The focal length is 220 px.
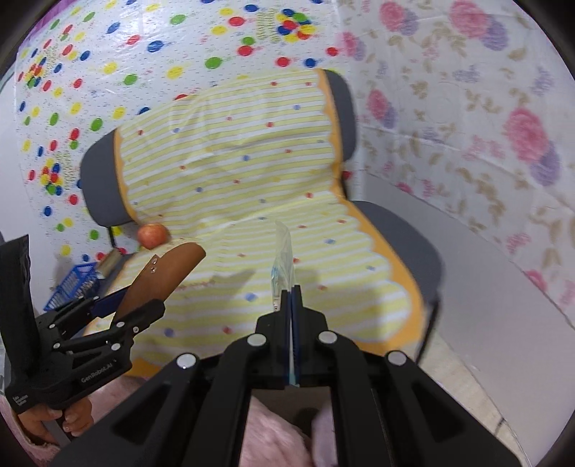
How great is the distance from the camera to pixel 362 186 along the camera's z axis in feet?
2.83

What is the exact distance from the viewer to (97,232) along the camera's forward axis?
0.61m

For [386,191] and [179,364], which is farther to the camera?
[386,191]

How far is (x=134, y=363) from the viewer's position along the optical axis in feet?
0.76

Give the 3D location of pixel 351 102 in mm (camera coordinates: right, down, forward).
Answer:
(157, -341, 445)

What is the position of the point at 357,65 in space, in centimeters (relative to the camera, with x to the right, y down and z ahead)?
(24.4, -61.6, 56.0)

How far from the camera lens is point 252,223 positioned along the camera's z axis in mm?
501

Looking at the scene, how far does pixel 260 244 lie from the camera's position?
0.42 m

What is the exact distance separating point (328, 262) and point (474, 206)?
40.0 centimetres

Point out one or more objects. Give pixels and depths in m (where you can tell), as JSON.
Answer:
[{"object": "striped yellow cover", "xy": [234, 162], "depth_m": 0.478}, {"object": "blue basket", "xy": [72, 284]}, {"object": "apple", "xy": [153, 235], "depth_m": 0.492}]

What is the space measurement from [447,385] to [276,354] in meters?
0.74

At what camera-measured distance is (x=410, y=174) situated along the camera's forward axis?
1.890 feet

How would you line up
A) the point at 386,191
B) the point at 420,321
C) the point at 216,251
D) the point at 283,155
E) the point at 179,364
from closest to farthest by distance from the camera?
the point at 179,364 < the point at 420,321 < the point at 216,251 < the point at 283,155 < the point at 386,191

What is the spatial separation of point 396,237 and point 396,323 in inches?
6.46

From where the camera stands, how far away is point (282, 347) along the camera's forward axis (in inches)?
3.00

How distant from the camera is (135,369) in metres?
0.23

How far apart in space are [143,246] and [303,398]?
2.113ft

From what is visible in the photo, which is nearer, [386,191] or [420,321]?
[420,321]
